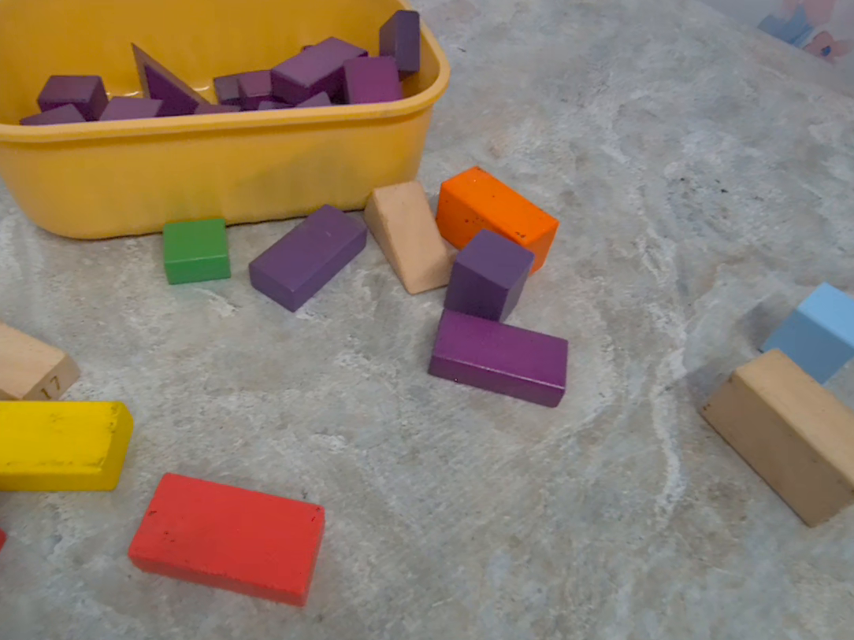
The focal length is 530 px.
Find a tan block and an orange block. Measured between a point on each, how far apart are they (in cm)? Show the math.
Tan block: pixel (809, 445), depth ~ 20.1 cm
Orange block: pixel (478, 203), depth ~ 27.5 cm
Gap in the image plane ~ 15.5 cm
Depth gap = 27.5 - 20.1 = 7.4 cm
Straight-line distance = sqrt(gap in the image plane**2 + depth gap**2) = sqrt(15.5**2 + 7.4**2) = 17.2 cm
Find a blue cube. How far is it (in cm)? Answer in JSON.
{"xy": [825, 334], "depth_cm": 24.0}
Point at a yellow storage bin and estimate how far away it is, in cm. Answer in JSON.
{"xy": [100, 180], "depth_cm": 24.6}
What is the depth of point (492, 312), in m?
0.247
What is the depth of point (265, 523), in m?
0.183
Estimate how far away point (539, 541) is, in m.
0.201
